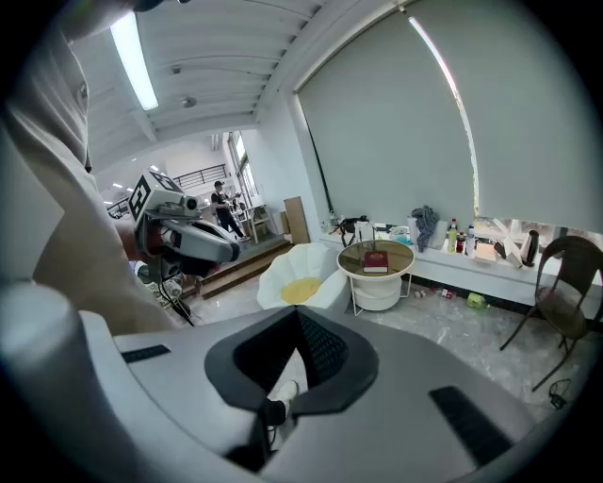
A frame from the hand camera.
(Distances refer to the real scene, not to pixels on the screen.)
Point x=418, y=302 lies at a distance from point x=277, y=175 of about 283 centimeters.
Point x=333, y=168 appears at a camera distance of 182 centimeters.
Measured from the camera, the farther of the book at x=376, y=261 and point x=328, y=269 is point x=328, y=269.
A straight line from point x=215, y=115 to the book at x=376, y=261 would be 343 centimeters long.
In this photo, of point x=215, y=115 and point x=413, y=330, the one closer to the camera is point x=413, y=330.
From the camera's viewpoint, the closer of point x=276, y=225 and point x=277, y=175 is point x=277, y=175.
